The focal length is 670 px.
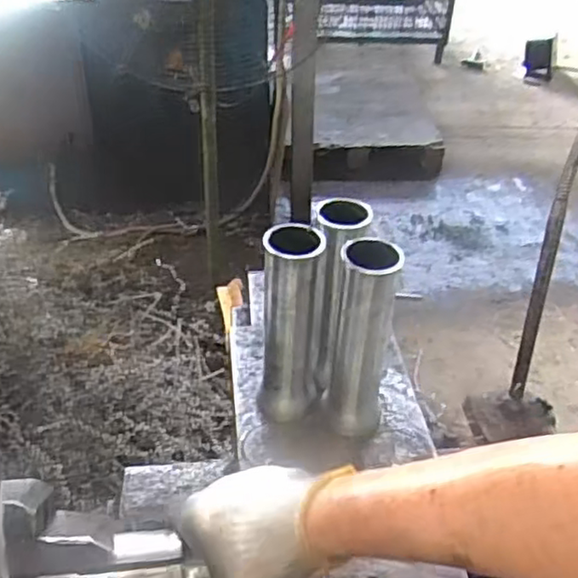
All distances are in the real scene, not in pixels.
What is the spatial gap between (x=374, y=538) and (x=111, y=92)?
2.09 m

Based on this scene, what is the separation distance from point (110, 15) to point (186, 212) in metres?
0.66

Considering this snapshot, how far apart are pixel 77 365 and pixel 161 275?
507 mm

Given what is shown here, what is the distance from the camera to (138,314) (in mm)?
1912

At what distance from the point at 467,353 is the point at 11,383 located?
1183 mm

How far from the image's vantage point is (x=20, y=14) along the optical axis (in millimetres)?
2155

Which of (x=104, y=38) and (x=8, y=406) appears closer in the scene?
(x=8, y=406)

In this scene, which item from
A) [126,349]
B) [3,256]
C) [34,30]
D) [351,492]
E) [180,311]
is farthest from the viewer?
[34,30]

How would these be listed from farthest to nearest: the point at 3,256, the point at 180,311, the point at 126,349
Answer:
the point at 180,311
the point at 126,349
the point at 3,256

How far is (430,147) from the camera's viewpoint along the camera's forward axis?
264.5cm

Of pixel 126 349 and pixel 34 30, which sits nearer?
pixel 126 349

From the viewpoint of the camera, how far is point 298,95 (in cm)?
212.5

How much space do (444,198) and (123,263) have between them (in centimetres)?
121.7

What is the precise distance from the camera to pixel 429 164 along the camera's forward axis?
267.3 cm

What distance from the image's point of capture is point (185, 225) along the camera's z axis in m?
2.36

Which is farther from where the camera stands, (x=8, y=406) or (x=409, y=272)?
(x=409, y=272)

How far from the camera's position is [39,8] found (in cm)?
214.3

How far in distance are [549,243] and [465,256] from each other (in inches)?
66.51

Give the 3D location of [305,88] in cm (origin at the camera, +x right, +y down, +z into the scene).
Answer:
(5.0, -61.8, 211.0)

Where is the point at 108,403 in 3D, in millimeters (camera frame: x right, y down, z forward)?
(-425, 271, 1583)

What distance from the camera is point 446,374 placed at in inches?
75.73

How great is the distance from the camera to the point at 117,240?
7.380ft

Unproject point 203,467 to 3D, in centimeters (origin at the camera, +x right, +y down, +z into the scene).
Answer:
(-8.5, 17.7, 66.1)
